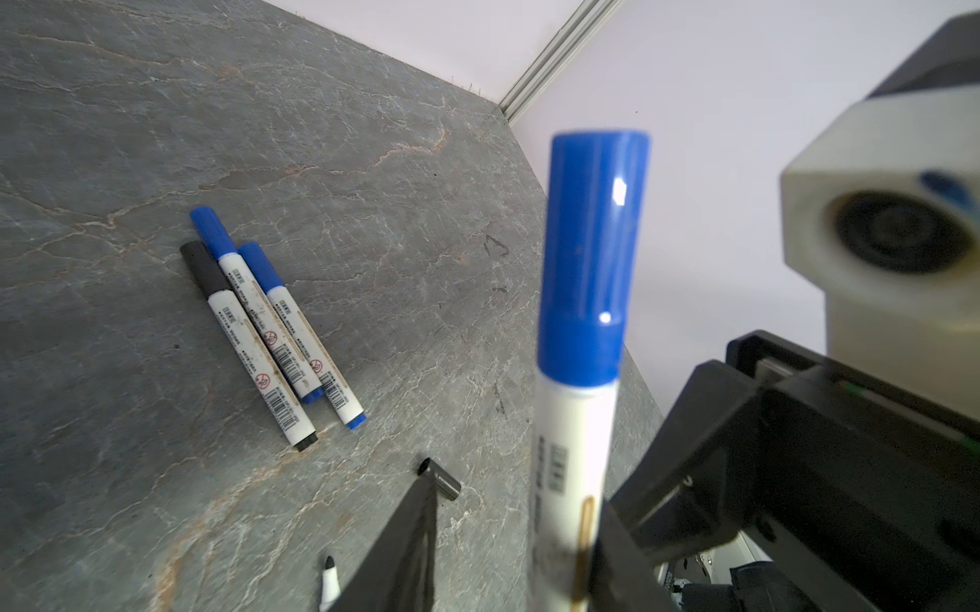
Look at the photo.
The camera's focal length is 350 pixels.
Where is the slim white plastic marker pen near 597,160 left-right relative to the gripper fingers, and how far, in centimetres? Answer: Compared with the fingertips, the slim white plastic marker pen near 597,160 sits off to the side by 1.4cm right.
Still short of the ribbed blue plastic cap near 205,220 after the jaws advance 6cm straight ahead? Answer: Yes.
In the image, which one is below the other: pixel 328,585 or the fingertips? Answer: In the image, pixel 328,585 is below the fingertips.
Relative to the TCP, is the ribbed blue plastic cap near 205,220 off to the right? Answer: No.
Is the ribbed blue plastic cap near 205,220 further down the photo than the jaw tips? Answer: No.
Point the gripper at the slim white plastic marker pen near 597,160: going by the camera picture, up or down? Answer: In the camera picture, the vertical way to aim at the slim white plastic marker pen near 597,160 is up.
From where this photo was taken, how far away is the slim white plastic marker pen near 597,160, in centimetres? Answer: From where the picture was taken, the slim white plastic marker pen near 597,160 is about 4.5cm away.
